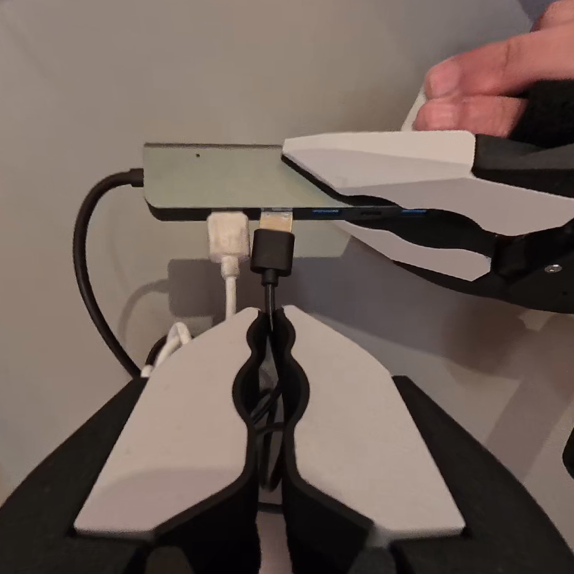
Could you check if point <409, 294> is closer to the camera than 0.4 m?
yes
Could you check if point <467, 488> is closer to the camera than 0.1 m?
yes
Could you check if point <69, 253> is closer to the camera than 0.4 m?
yes
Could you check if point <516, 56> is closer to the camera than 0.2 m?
yes
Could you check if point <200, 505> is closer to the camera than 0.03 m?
no
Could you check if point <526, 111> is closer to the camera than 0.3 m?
yes
